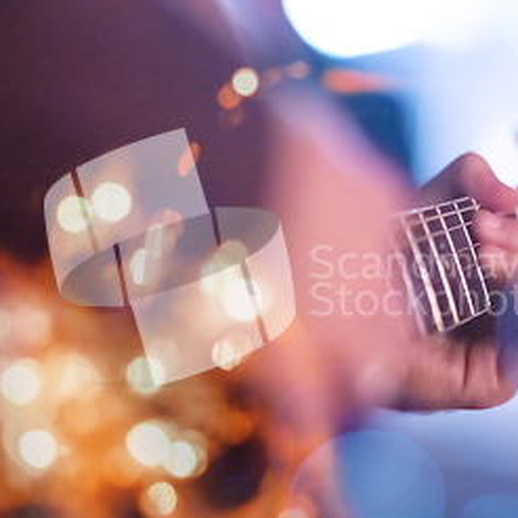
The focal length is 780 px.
What's the depth of the fret wire at column 439, row 267 in this frame in inches? No need to be exact.
14 in, roughly.
Please, the length of the fret wire at column 439, row 267 in inches? No need to be exact.
I'd say 2 in.
